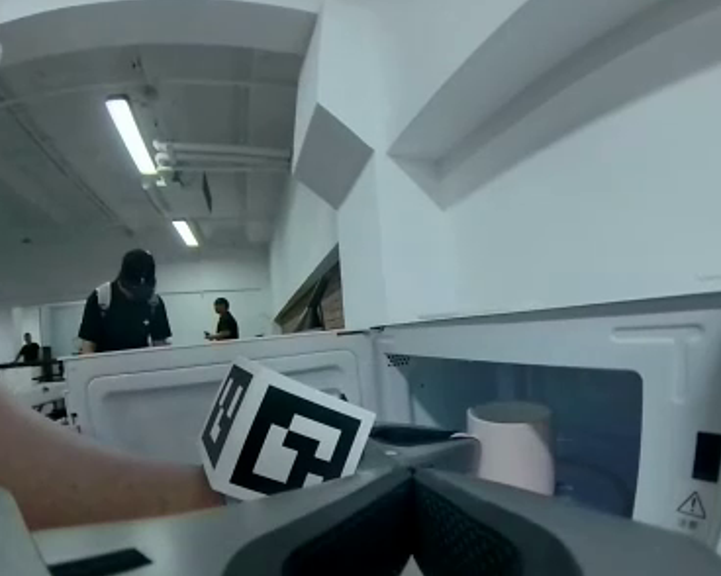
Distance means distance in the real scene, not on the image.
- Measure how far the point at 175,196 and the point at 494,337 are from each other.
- Looks like 450.5 centimeters.
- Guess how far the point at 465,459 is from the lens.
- 20.1 centimeters or so.
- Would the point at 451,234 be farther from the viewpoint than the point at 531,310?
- Yes.
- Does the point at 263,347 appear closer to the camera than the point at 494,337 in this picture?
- No.
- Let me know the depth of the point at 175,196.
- Depth: 369.3 centimeters.
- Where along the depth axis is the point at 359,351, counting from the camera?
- Approximately 35.0 centimeters.
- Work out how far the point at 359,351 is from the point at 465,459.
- Looks like 18.1 centimeters.
